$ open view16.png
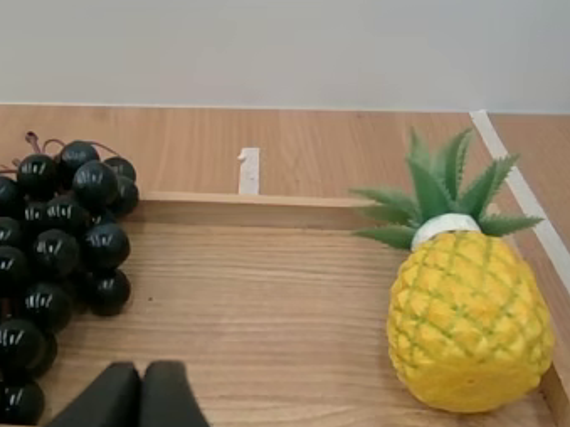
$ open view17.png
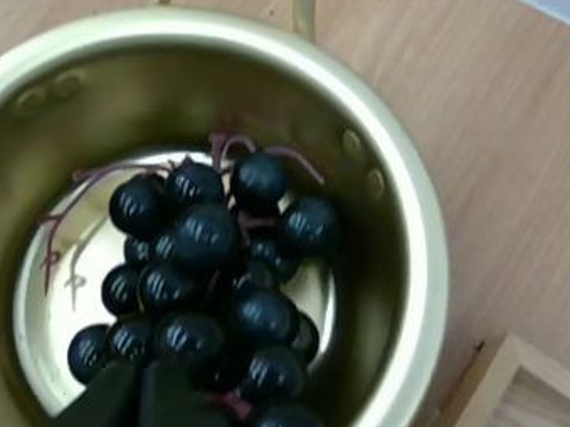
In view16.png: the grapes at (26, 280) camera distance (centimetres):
25.1
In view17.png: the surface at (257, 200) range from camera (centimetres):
23.3
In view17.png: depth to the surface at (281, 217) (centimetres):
23.4
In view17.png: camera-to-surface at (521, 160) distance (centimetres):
28.2
